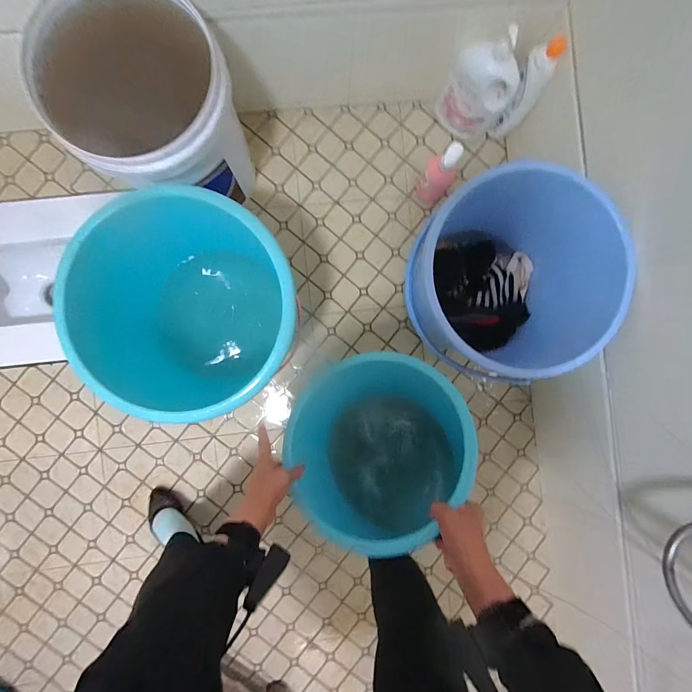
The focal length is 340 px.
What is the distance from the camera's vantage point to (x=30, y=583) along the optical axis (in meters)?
0.928

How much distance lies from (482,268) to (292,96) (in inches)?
26.78

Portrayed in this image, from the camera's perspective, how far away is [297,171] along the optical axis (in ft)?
3.059

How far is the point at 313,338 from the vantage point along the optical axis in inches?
37.04

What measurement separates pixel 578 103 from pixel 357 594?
1307mm

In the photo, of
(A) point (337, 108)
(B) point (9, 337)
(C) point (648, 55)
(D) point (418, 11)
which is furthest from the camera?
(B) point (9, 337)

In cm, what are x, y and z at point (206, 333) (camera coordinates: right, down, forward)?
(-32.5, -2.9, 78.9)

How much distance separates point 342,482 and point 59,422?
81.4 cm

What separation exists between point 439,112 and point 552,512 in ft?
3.733

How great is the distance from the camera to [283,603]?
950 millimetres

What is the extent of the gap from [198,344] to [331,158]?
2.004 feet

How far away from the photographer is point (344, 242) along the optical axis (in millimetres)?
934

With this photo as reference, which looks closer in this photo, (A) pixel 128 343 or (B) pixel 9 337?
(A) pixel 128 343

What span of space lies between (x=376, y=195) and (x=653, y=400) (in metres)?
0.778

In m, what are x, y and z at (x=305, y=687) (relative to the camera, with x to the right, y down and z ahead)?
(-0.115, 0.971, 0.960)

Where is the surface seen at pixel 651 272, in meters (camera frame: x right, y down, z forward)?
(0.544, -0.131, 0.601)

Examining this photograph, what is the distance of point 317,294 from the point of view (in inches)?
36.79

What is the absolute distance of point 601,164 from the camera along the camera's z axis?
65.4cm

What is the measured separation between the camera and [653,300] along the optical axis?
1.986 feet

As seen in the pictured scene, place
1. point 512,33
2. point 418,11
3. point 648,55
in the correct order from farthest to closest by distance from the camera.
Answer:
point 418,11 > point 512,33 > point 648,55

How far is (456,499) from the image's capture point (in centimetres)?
50.4

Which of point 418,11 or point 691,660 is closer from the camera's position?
point 691,660

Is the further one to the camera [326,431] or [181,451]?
[181,451]
